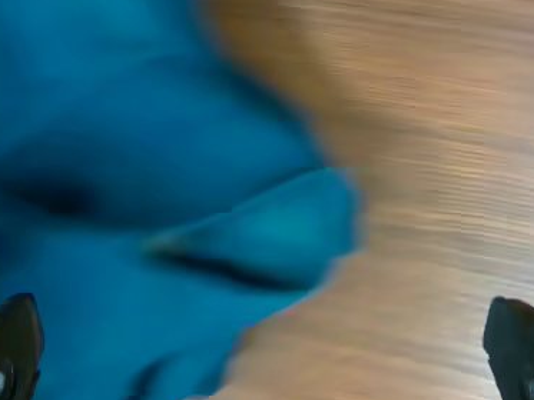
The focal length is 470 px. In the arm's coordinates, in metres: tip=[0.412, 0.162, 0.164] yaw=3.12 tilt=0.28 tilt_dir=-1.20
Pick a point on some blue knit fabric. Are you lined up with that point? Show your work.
Blue knit fabric: at (116, 185)
Going straight down, the gripper lands at: (307, 161)
Offset right in the picture: about -0.111 m
Offset up in the picture: about -0.016 m
Picture right, in the arm's axes = (cos(yaw), sin(yaw)) = (cos(3.12), sin(3.12)) = (-1.000, 0.022)
Picture up, in the arm's axes = (-sin(yaw), cos(yaw)) = (-0.022, -1.000)
Move = offset right * picture right + offset up * picture up = -0.111 * (-1.000, 0.022) + (-0.016) * (-0.022, -1.000) = (0.111, 0.014) m
New position = tip + move = (0.412, 0.162) + (0.111, 0.014) = (0.523, 0.176) m
Length of the move = sqrt(0.111^2 + 0.014^2) = 0.112 m
Lined up (within 0.02 m)? 0.112 >= 0.02, so no
